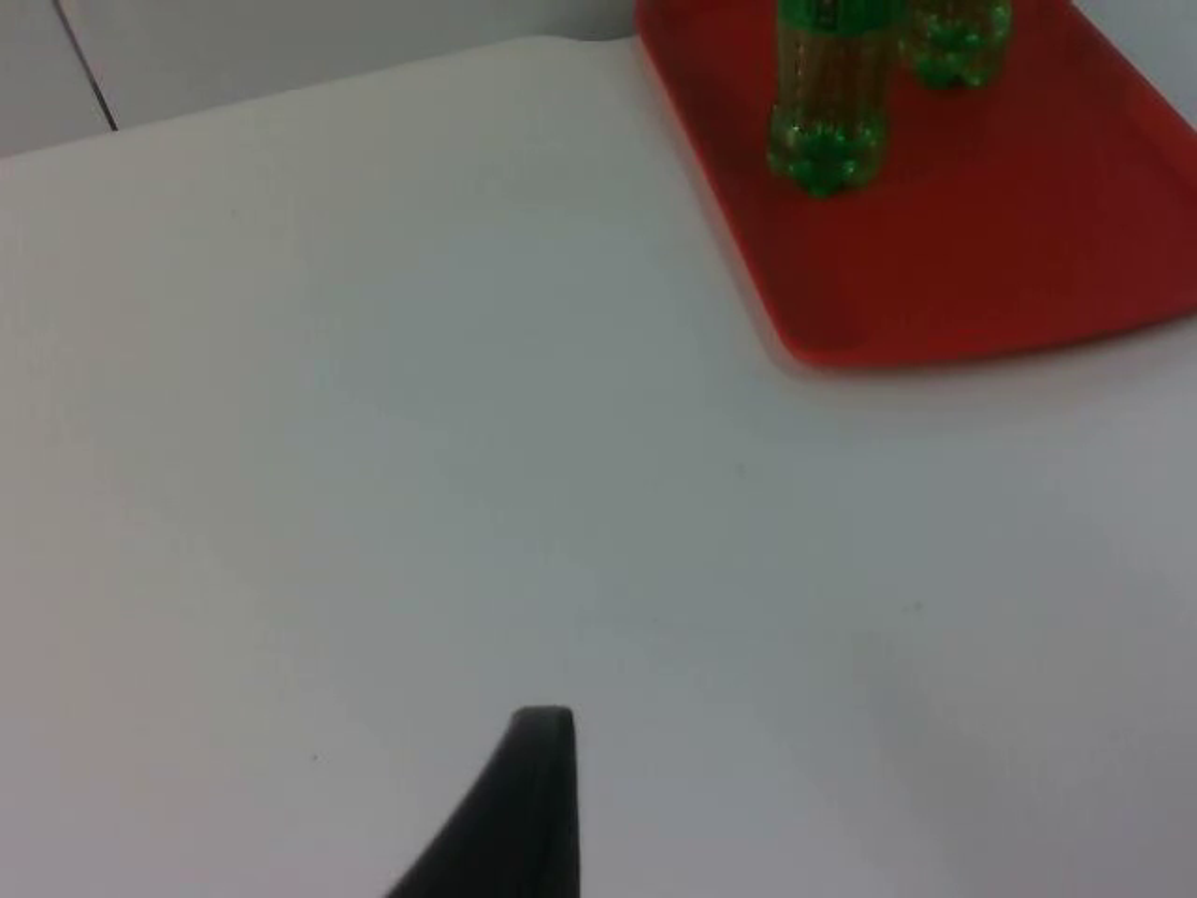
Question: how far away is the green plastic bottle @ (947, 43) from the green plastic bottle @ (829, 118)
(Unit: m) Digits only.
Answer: 0.124

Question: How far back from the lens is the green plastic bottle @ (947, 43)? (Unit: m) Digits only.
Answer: 0.655

